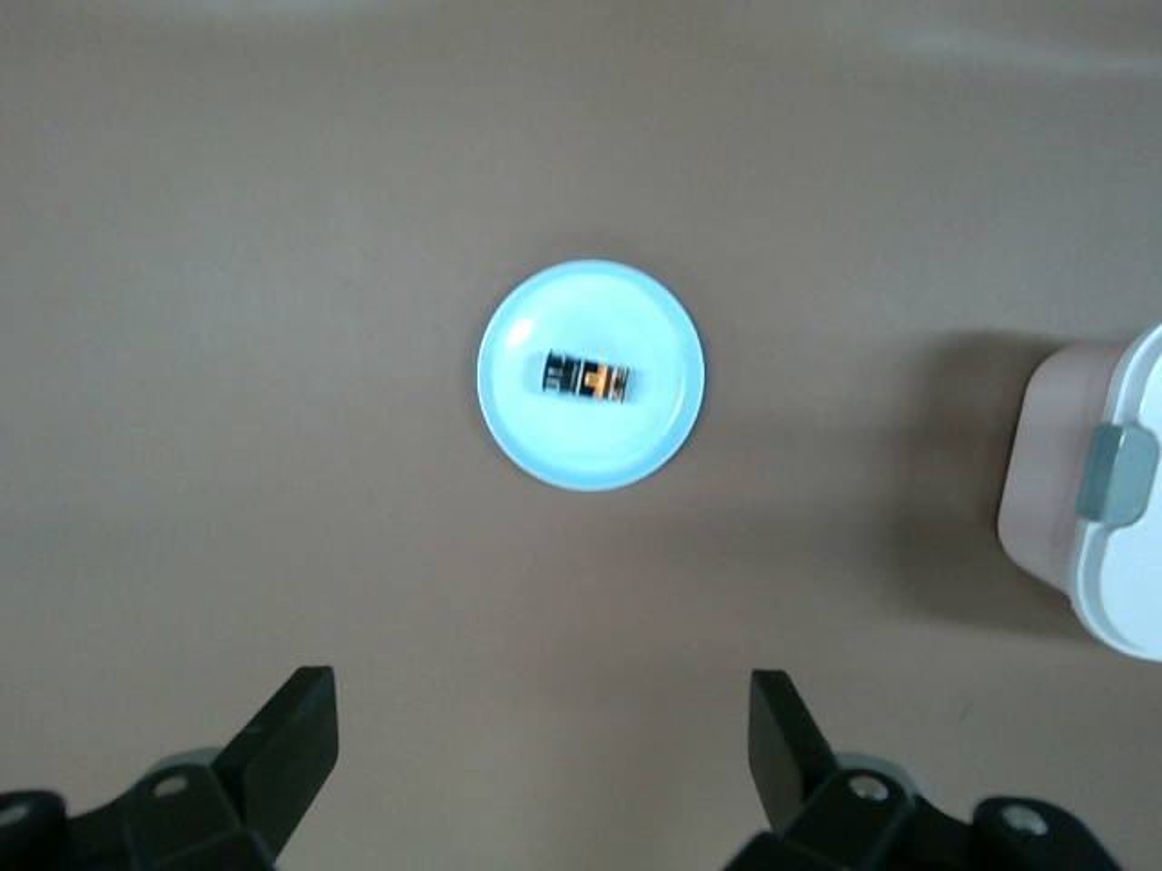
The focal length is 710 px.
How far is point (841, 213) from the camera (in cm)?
58.1
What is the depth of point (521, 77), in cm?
56.7
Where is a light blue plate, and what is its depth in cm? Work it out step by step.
Location: (590, 309)
Opposite edges: (590, 262), (590, 490)
Size in the image = 490 - 262 = 228 px
Real size ~ 18.8 cm
Depth = focal length * real size / size in the image = 710 * 18.8 / 228 = 58.5 cm
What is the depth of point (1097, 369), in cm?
49.2
